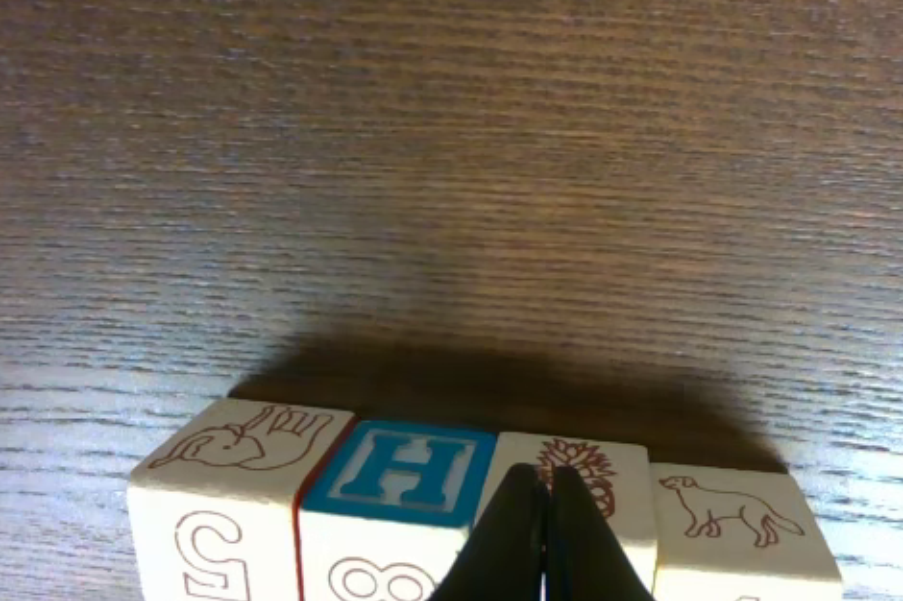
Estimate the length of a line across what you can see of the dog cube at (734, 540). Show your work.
Real span ≈ 2.9 cm
Opposite edges: (659, 540), (823, 540)
Span in pixels = 823 − 659 = 164 px
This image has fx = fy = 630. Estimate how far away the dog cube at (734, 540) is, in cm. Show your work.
Distance = focal length × real span / span in pixels = 630 × 2.9 / 164 = 11.1 cm
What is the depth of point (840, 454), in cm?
12.5
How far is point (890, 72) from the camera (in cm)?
10.4
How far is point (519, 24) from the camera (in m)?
0.108
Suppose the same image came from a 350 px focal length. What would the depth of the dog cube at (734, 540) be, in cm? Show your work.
Distance = focal length × real span / span in pixels = 350 × 2.9 / 164 = 6.2 cm
